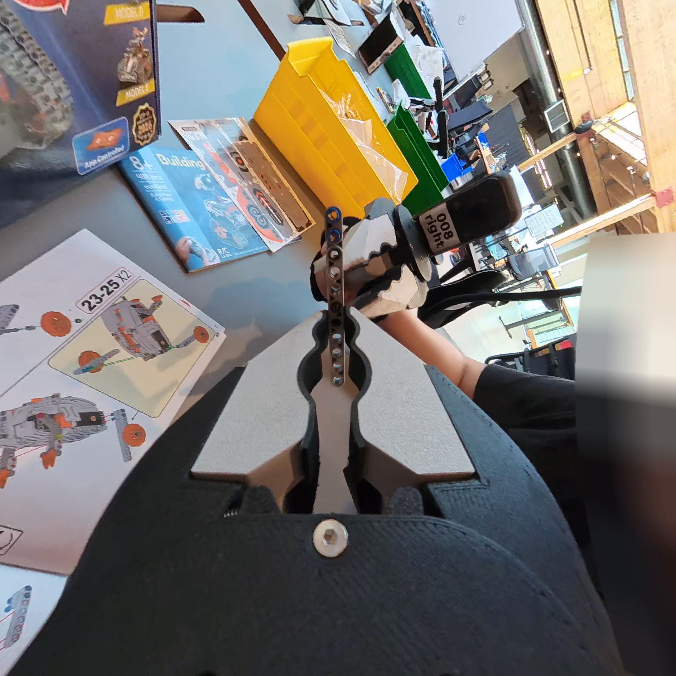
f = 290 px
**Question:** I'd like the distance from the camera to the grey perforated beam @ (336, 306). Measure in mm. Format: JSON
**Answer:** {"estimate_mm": 135}

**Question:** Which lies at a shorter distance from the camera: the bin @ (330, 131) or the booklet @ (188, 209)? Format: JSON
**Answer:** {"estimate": "booklet"}

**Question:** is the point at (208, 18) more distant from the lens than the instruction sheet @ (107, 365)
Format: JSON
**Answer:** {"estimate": true}

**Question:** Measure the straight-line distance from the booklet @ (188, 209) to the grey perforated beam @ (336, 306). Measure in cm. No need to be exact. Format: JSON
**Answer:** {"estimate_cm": 23}

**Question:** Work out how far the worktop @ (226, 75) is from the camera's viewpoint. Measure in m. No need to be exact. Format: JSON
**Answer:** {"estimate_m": 0.40}

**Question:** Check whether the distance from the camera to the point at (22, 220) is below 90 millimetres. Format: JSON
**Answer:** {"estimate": false}

